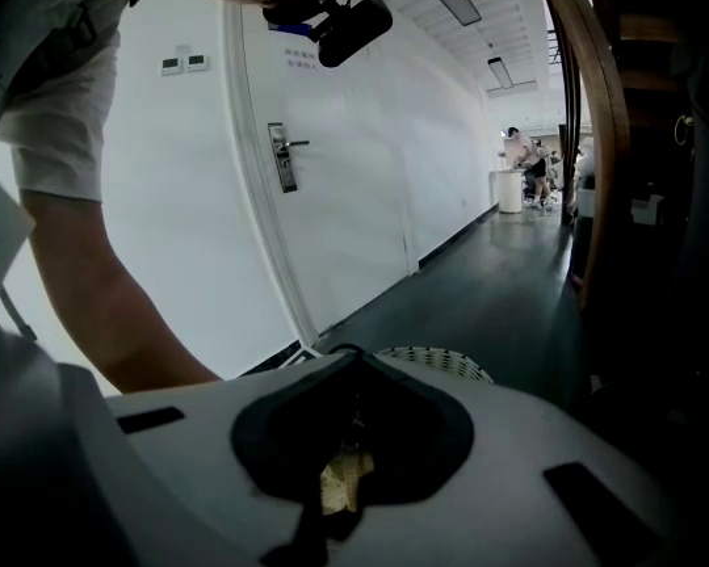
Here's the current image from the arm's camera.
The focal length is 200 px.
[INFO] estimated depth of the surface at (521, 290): 103.4 cm
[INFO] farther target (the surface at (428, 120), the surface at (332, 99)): the surface at (428, 120)
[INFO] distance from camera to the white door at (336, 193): 99.8 cm
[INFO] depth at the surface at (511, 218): 236.8 cm
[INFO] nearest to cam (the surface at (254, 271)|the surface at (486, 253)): the surface at (254, 271)
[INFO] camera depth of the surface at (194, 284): 68.6 cm
